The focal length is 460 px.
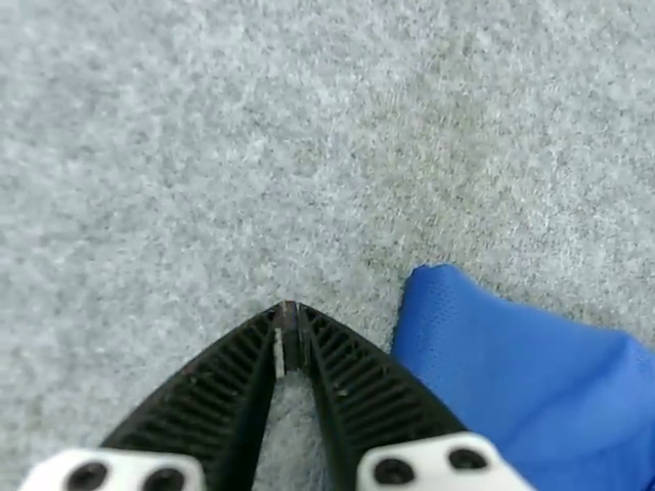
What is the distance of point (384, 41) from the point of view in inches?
5.35

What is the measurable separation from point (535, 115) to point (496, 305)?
0.218 ft

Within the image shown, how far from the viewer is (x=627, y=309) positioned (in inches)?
6.73

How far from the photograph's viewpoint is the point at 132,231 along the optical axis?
0.11 metres

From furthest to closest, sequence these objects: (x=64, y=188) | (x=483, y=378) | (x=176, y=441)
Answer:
(x=483, y=378), (x=64, y=188), (x=176, y=441)

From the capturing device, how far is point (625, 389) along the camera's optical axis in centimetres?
14.4

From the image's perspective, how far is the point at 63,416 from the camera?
0.11 m

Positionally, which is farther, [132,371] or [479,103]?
[479,103]

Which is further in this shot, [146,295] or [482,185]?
[482,185]

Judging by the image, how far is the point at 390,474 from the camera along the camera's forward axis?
7.5cm

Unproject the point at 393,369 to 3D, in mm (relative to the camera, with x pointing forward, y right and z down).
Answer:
(98, 16, 27)

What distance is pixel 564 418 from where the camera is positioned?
14.0 cm

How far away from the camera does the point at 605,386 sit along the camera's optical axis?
0.14 m

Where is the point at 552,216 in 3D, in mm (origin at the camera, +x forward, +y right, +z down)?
(157, 80, -8)

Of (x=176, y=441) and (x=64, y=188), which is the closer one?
(x=176, y=441)

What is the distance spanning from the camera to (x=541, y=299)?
0.16 metres

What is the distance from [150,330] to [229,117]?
0.189 ft

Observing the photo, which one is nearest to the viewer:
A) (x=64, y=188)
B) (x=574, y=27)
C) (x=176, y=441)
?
(x=176, y=441)

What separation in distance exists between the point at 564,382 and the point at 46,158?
0.15 m

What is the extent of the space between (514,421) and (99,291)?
119 mm

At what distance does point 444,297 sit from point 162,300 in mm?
77

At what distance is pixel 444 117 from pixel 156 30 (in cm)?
8.5

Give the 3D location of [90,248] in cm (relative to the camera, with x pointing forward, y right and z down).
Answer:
(11.0, -5.3, 0.2)
